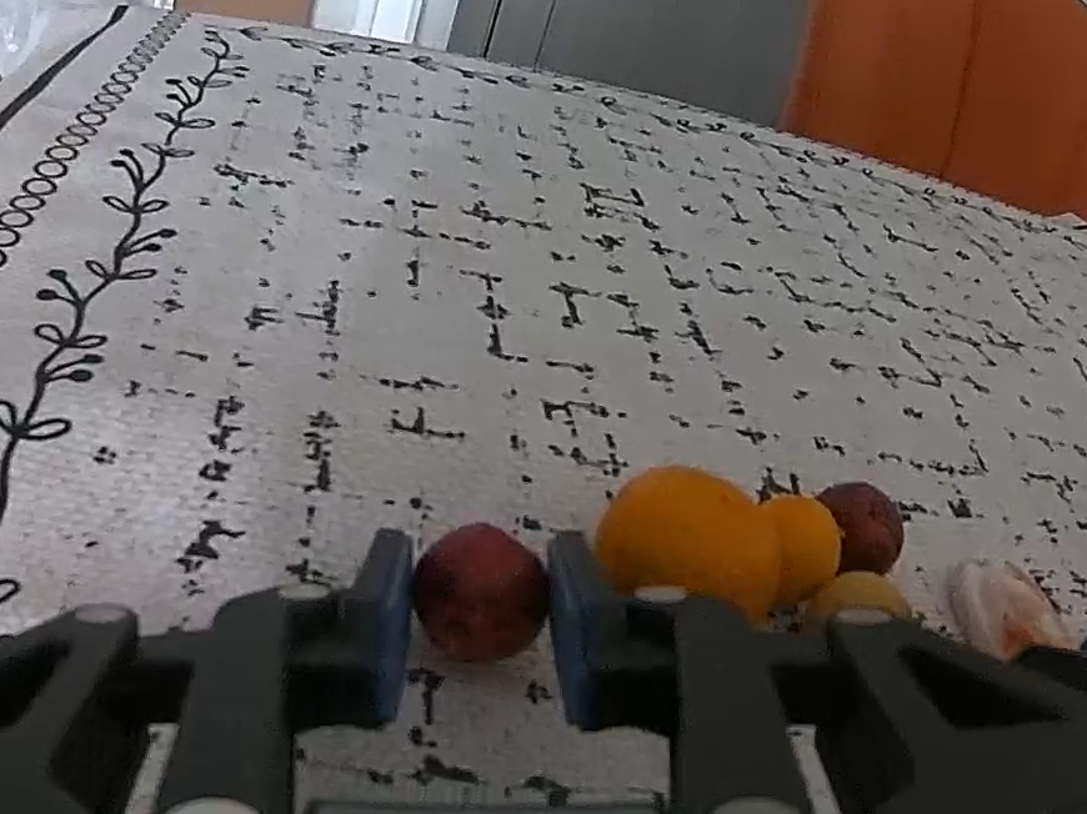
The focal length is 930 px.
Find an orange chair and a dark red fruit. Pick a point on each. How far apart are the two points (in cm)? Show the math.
Orange chair: pixel (971, 75), depth ~ 77.5 cm
Dark red fruit: pixel (480, 589), depth ~ 13.6 cm
Difference across the image ~ 54.4 cm
Depth difference = 77.5 - 13.6 = 63.9 cm
Total distance = sqrt(difference across the image**2 + depth difference**2) = sqrt(54.4**2 + 63.9**2) = 83.9 cm
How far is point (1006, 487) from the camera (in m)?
0.26
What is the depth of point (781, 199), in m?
0.40
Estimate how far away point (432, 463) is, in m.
0.20
